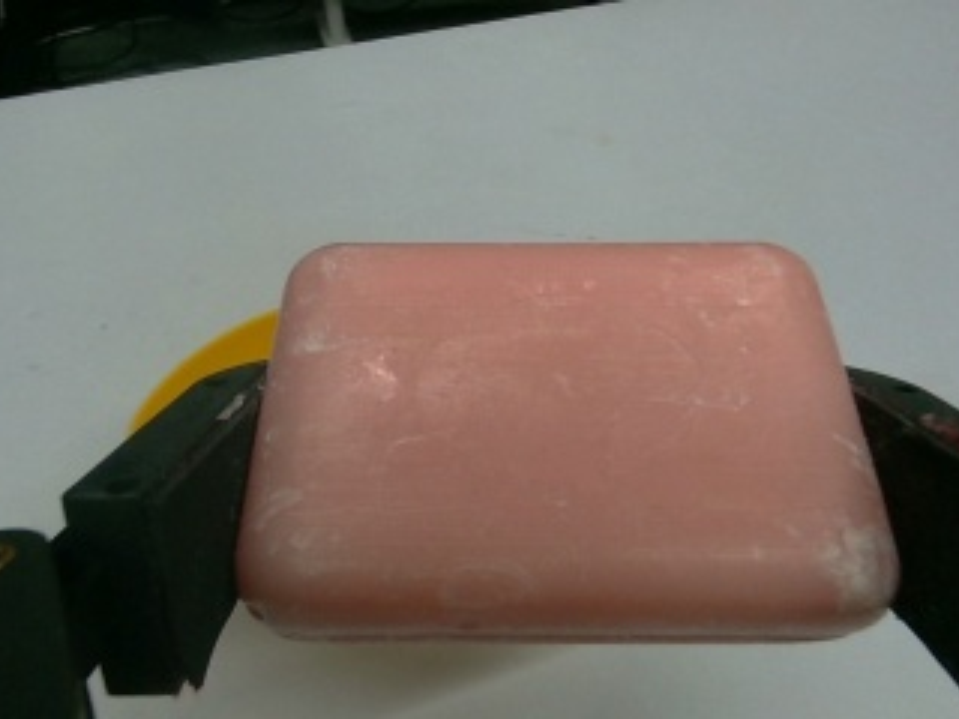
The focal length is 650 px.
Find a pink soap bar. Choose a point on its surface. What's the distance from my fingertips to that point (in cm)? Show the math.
Where the fingertips would meet: pixel (538, 403), depth ~ 11.4 cm
Pink soap bar: pixel (564, 459), depth ~ 7.3 cm
Ahead = object depth - fingertip depth = 7.3 - 11.4 = -4.1 cm
Right of the fingertips ~ 0.0 cm
Down from the fingertips ~ 0.4 cm
Distance = sqrt(ahead**2 + right**2 + down**2) = sqrt((-4.1)**2 + 0.0**2 + 0.4**2) = 4.1 cm
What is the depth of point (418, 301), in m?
0.083
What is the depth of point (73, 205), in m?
0.284
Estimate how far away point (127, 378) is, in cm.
23.3
